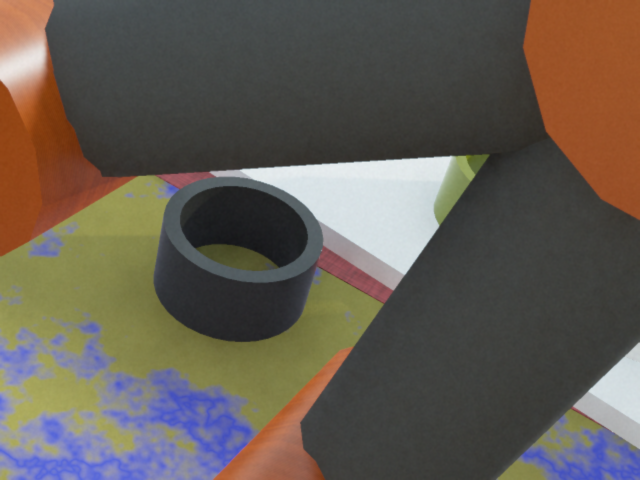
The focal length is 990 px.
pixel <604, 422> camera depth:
23.1 inches.
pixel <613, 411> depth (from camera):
22.8 inches.
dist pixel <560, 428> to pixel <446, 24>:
15.9 inches.
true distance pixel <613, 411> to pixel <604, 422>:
0.4 inches.
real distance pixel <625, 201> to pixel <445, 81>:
2.0 inches.
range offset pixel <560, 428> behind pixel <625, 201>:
14.6 inches.
